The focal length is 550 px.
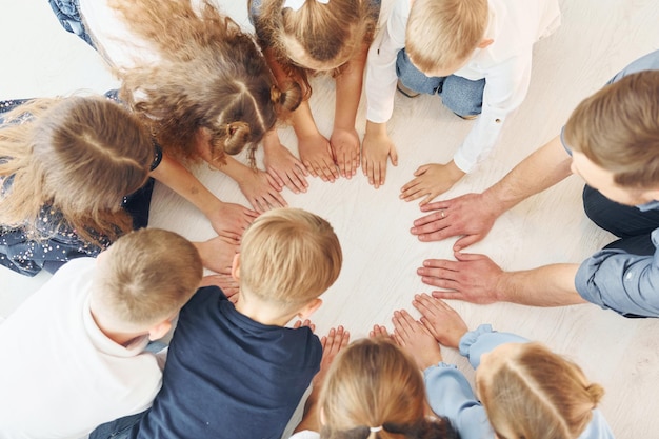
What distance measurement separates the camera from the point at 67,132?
91cm

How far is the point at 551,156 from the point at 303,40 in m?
0.54

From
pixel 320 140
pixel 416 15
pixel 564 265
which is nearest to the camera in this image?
pixel 416 15

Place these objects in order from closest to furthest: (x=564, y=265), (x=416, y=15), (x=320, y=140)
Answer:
1. (x=416, y=15)
2. (x=564, y=265)
3. (x=320, y=140)

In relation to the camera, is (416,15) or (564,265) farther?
(564,265)

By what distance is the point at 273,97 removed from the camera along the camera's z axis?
104 cm

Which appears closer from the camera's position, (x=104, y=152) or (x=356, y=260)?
(x=104, y=152)

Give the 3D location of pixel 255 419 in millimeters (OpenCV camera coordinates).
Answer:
(-125, 337, 921)

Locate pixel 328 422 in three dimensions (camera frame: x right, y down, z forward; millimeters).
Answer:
(-1, 288, 776)

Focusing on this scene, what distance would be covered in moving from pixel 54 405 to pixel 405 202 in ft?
2.69

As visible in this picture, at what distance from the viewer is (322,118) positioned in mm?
1352

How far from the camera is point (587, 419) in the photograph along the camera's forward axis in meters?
0.78

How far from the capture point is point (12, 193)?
3.25ft

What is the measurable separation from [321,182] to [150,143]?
432 mm

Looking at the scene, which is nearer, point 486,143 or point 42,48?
point 486,143

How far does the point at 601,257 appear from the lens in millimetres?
1009

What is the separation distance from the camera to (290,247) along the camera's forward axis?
33.9 inches

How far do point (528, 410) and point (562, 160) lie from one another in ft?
1.70

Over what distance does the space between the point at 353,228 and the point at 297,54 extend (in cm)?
45

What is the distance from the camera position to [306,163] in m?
1.31

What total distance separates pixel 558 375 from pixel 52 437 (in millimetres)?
853

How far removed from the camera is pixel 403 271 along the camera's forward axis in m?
1.25

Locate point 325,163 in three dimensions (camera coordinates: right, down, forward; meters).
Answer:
(-0.01, -0.13, 1.30)
